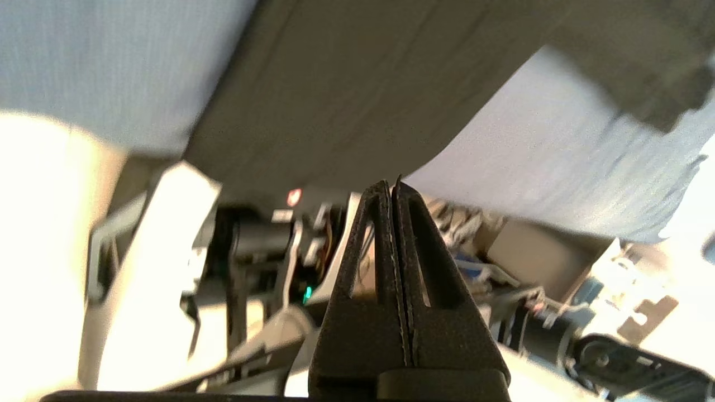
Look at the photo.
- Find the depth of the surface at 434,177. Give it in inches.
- 13.2 in
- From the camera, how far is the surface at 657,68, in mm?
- 385 mm
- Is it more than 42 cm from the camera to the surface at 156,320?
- Yes
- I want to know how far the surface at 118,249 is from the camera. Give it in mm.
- 547 mm
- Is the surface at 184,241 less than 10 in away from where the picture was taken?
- No
